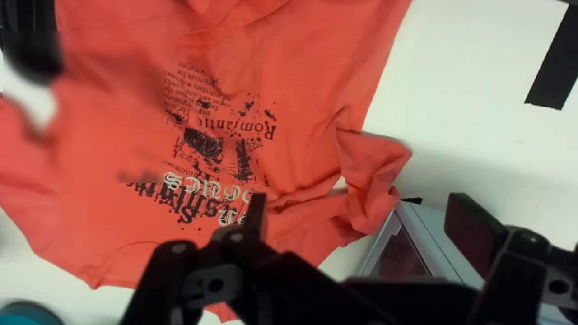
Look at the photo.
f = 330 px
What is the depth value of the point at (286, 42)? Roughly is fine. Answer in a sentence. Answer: The z-distance from the camera to the point at (286, 42) is 37cm.
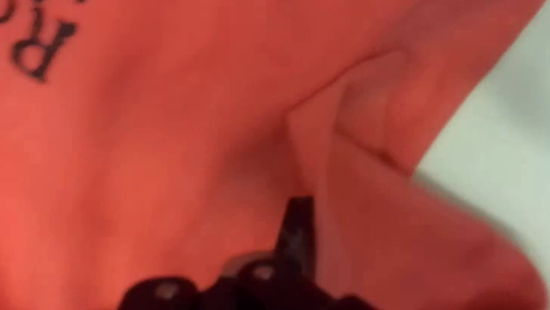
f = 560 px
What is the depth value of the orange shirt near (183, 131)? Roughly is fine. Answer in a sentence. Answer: The z-distance from the camera to the orange shirt near (183, 131) is 17cm.
